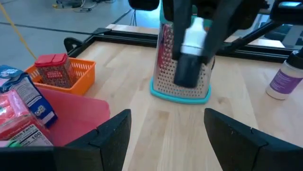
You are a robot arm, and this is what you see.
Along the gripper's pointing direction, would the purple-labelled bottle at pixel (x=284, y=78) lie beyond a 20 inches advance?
No
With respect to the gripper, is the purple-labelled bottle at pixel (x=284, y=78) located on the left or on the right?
right
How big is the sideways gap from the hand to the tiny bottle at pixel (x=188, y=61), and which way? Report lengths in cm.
1.4 right
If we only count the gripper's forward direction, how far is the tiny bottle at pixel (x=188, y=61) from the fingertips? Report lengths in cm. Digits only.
0.7
